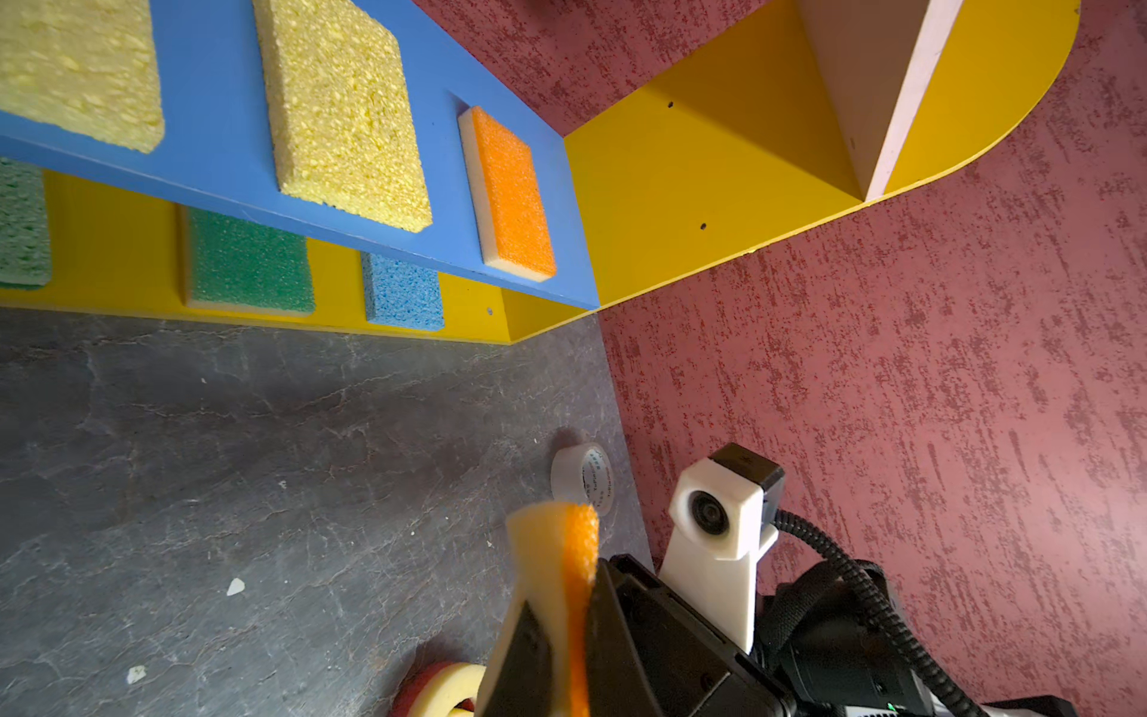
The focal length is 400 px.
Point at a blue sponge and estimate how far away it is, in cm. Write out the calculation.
Location: (404, 292)
Opposite edges: (364, 287), (441, 297)
Apparent size = sqrt((441 - 364)^2 + (297 - 287)^2) = 78 px
Physical size ≈ 7.4 cm
Depth = focal length * physical size / apparent size = 400 * 7.4 / 78 = 37.9 cm
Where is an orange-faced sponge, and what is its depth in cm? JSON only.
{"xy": [499, 160], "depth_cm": 31.4}
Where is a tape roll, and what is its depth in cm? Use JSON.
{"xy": [579, 471], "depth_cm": 52.0}
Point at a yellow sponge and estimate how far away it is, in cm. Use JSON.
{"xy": [348, 162], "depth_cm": 20.1}
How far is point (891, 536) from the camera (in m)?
0.604
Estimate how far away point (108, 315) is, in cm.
23.0
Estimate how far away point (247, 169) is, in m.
0.175
